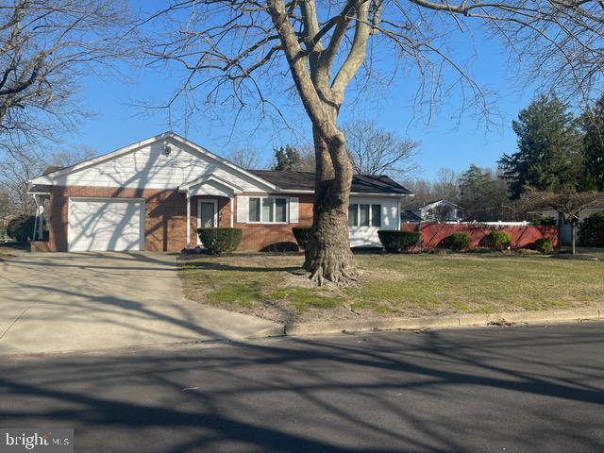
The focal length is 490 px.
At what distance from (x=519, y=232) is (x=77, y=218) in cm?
2318

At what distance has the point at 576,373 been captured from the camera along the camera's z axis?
19.0 feet

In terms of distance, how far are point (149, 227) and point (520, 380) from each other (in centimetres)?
1787

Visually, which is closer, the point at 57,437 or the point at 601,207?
the point at 57,437

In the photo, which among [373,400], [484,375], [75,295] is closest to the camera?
[373,400]

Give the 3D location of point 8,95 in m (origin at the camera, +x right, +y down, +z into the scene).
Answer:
(-10.40, -4.62, 17.23)

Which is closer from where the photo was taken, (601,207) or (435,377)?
(435,377)

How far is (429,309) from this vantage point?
965cm

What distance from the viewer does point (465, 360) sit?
643 centimetres

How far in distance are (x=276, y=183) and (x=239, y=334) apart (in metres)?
15.8

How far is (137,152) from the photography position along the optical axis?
68.1 feet

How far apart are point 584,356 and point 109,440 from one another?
238 inches

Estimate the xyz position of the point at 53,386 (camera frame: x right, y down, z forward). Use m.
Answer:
(-2.68, 1.73, 5.25)

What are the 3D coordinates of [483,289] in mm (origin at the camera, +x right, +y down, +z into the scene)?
(4307, 1488, 11547)

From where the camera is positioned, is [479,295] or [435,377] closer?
[435,377]

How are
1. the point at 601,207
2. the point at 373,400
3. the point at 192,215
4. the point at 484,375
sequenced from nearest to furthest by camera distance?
the point at 373,400
the point at 484,375
the point at 192,215
the point at 601,207

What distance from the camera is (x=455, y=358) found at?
6531 mm

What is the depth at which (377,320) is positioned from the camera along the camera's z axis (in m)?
8.71

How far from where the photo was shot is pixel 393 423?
4289mm

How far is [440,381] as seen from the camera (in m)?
5.48

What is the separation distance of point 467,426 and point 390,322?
14.7ft

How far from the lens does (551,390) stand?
204 inches

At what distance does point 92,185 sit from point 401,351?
17.1 metres
